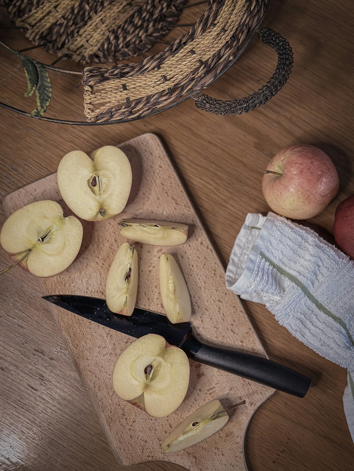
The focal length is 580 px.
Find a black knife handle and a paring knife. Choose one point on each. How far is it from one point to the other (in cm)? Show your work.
Black knife handle: at (249, 367), depth ≈ 53.8 cm
Paring knife: at (186, 343), depth ≈ 55.1 cm
Difference across the image ≈ 6.1 cm
Depth difference = 55.1 - 53.8 = 1.3 cm
Straight-line distance = sqrt(difference across the image^2 + depth difference^2) = sqrt(6.1^2 + 1.3^2) = 6.2 cm
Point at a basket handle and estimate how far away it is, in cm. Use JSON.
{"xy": [264, 89], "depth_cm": 50.8}
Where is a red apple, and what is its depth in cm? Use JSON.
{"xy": [300, 182], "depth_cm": 52.8}
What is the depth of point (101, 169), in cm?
54.3
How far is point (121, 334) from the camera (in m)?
0.568
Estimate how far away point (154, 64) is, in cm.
49.6
